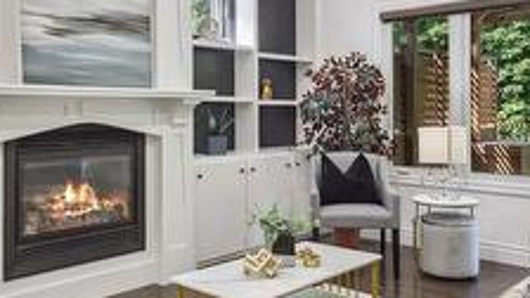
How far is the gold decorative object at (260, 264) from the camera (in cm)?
270.8
